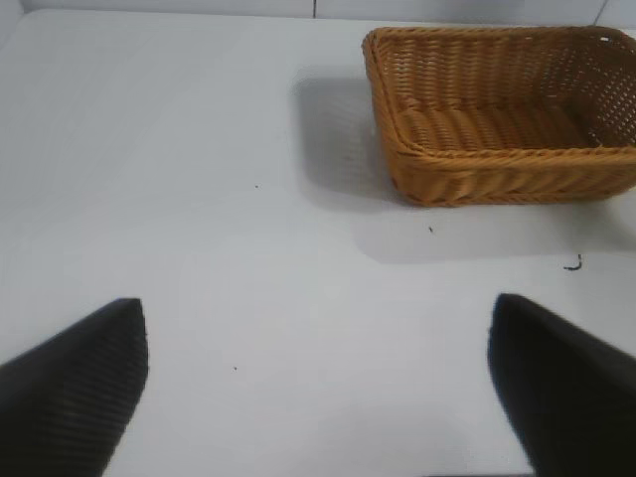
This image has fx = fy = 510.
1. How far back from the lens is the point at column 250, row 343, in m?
0.384 meters
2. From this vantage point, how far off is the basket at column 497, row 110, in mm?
559 millimeters
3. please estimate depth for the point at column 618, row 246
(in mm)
467 millimeters
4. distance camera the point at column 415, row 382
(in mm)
374 millimeters
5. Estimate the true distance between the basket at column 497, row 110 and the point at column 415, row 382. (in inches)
12.8 inches
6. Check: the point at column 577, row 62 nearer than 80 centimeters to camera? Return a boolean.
True
